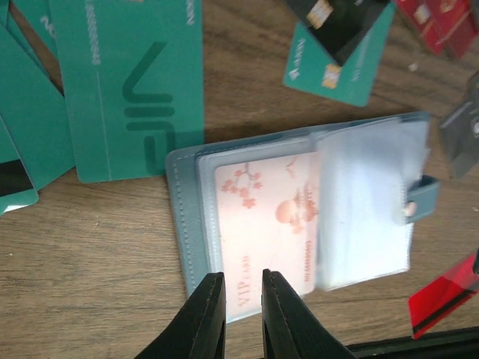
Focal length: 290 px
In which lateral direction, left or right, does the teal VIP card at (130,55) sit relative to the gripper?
left

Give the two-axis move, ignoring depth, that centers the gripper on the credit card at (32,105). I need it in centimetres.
left by 7.9 centimetres / up by 5.2 centimetres

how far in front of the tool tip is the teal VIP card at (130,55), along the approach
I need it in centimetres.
approximately 5.3 centimetres

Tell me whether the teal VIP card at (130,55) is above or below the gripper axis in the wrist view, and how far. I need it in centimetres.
up by 6.8 centimetres

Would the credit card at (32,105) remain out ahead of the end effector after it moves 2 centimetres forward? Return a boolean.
true

